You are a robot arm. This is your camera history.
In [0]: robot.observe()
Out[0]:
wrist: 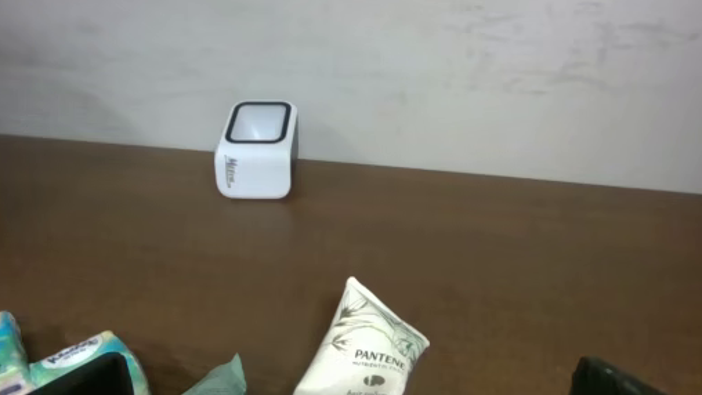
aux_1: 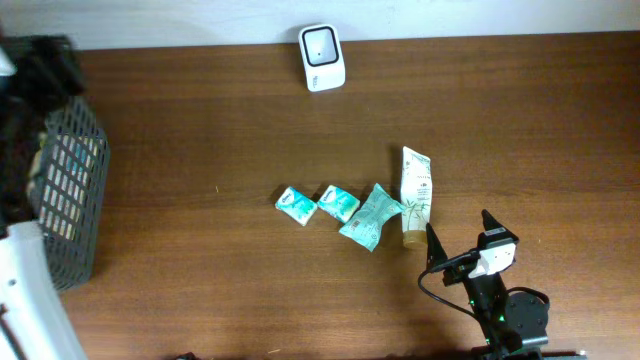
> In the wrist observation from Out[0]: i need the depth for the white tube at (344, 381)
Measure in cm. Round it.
26
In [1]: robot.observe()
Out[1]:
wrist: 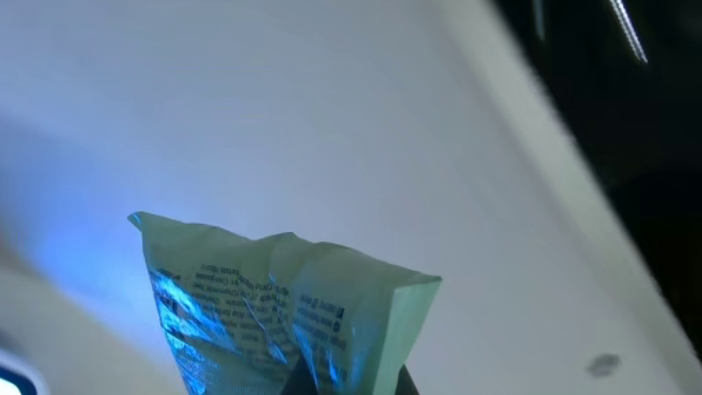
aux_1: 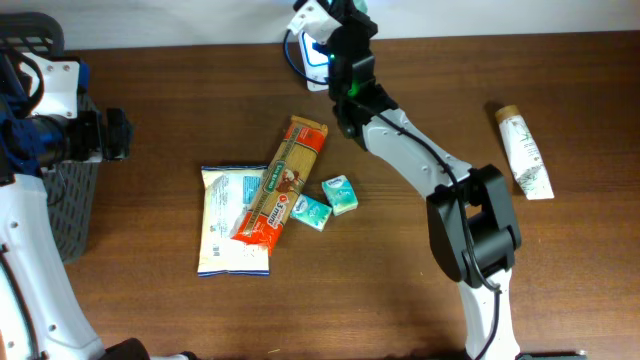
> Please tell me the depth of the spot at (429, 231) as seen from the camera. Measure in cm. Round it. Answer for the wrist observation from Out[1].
25
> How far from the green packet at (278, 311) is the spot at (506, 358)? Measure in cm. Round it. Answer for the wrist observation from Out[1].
24
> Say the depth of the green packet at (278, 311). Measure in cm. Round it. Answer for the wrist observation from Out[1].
9
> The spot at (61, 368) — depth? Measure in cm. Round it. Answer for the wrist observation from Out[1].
28
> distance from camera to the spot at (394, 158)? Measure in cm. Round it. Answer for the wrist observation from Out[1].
24
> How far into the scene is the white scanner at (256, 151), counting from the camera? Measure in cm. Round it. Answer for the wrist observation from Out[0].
53
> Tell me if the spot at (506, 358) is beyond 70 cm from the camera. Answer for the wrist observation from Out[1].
nope
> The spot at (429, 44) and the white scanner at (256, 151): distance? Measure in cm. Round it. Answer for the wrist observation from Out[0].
25
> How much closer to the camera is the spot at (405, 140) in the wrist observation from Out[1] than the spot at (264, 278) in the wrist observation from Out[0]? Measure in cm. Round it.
18
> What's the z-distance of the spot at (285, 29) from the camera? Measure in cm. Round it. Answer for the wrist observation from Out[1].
21
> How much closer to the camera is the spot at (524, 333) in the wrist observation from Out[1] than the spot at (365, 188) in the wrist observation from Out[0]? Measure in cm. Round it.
30
